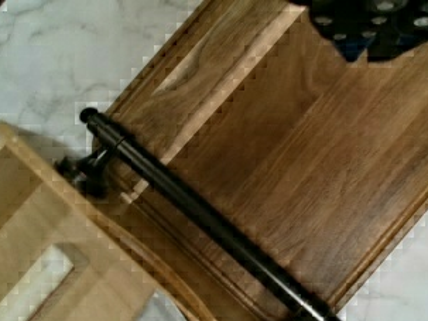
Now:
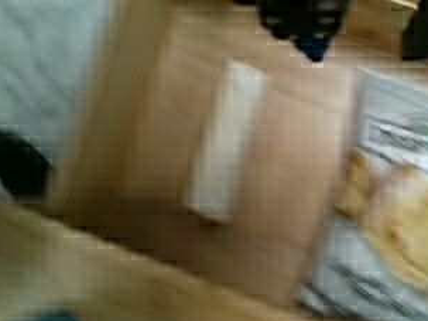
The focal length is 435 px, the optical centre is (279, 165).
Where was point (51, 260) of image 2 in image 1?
out of view
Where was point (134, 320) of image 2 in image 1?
out of view
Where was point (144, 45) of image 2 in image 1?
out of view
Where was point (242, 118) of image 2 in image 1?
[35, 290]
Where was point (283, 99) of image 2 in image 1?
[92, 276]
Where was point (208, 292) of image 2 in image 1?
out of view
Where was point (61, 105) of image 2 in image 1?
out of view
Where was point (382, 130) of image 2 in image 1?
out of view
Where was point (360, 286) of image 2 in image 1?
out of view
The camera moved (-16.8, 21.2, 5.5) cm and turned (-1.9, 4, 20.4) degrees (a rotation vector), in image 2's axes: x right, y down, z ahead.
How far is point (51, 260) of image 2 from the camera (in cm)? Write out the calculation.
Match in image 1: out of view, so can't triangulate
Depth ≈ 26.3 cm
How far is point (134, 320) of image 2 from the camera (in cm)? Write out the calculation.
Match in image 1: out of view, so can't triangulate
Depth ≈ 25.3 cm
